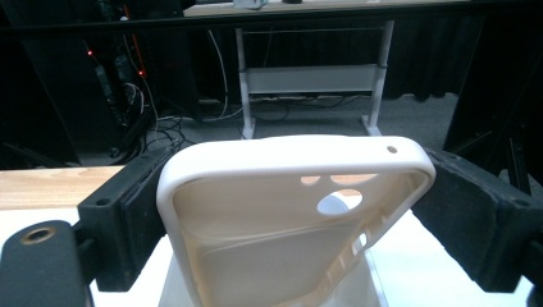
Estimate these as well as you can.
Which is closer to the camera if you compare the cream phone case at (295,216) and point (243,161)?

point (243,161)

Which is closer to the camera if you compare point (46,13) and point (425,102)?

point (46,13)

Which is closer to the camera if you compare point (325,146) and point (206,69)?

point (325,146)

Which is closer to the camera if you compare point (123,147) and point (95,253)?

point (95,253)

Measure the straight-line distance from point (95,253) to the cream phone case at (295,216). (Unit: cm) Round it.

6

